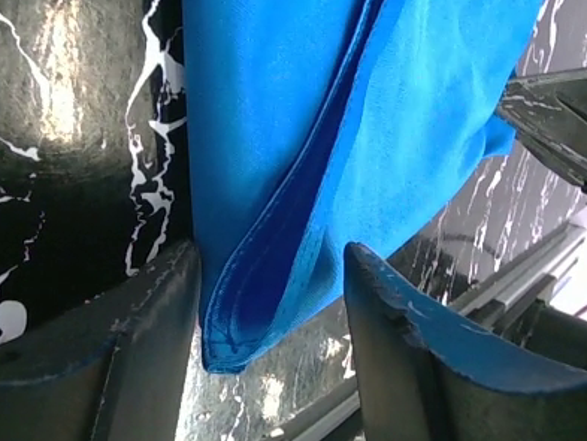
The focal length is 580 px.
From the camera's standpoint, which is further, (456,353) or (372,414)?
(372,414)

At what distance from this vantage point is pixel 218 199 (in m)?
0.142

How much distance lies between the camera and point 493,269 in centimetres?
43.9

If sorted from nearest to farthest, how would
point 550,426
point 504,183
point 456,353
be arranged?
point 550,426, point 456,353, point 504,183

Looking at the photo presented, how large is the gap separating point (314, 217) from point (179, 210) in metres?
0.035

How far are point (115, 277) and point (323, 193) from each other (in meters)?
0.057

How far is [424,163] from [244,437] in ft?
0.387

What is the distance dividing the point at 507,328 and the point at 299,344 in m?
0.332

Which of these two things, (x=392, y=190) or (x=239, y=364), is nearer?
(x=239, y=364)

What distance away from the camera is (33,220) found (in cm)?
11.3

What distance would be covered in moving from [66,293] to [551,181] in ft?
1.586

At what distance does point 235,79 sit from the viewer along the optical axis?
13.0 cm

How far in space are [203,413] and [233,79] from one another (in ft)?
0.351

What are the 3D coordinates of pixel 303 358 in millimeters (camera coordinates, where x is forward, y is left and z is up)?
(228, -4, -52)

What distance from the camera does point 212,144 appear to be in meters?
0.136

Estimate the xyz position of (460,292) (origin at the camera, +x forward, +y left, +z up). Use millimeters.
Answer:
(384, -108, -46)

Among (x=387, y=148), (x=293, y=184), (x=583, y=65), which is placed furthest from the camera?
(x=583, y=65)

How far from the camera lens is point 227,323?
153 mm

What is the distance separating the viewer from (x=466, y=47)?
23.1 cm

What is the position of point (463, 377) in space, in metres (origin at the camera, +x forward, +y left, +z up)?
(0.067, -0.019, -0.018)

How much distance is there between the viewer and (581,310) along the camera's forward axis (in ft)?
2.702

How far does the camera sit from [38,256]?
0.116m
